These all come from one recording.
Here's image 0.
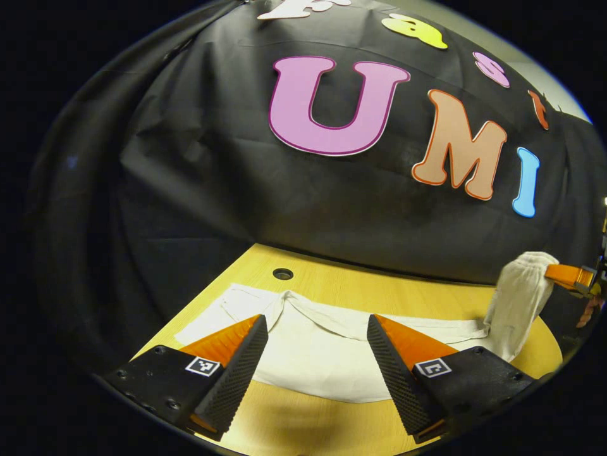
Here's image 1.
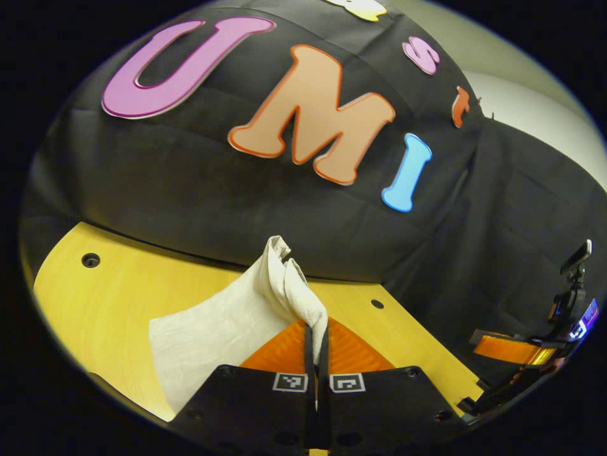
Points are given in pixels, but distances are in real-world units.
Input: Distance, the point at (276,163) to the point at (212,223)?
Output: Somewhere around 7.7 inches.
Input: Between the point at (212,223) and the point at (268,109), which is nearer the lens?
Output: the point at (268,109)
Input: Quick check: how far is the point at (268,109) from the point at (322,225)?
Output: Close to 12.6 inches.
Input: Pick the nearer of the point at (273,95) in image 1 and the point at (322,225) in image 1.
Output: The point at (273,95) in image 1 is closest.
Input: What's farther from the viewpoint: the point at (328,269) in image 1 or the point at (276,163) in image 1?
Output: The point at (328,269) in image 1 is the more distant one.
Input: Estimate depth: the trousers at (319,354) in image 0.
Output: 10.8 inches.
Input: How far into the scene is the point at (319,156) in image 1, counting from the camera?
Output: Close to 15.8 inches.
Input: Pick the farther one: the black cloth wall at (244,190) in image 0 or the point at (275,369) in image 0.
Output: It's the black cloth wall at (244,190) in image 0.
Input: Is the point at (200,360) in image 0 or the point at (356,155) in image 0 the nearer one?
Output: The point at (200,360) in image 0, by the look of it.
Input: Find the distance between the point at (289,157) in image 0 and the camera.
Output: 18.1 inches or so.
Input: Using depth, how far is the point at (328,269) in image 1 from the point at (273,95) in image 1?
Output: Around 19.7 inches, point to point.
